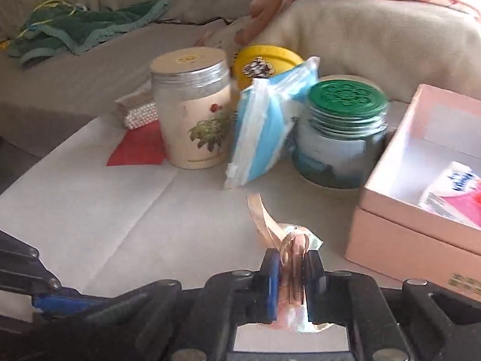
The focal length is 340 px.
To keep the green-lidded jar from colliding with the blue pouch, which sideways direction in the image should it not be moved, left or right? left
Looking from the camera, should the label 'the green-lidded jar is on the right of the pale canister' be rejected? no
